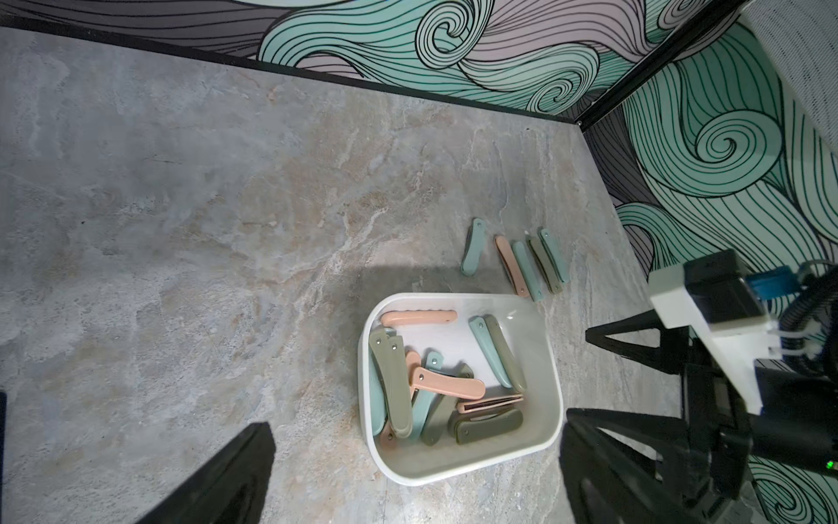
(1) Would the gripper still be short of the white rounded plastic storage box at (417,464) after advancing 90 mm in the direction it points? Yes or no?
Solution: Yes
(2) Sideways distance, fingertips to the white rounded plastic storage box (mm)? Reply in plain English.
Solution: 4 mm to the right to line up with the white rounded plastic storage box.
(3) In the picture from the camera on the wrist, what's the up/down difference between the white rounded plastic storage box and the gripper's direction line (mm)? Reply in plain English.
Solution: Around 209 mm down, I think.
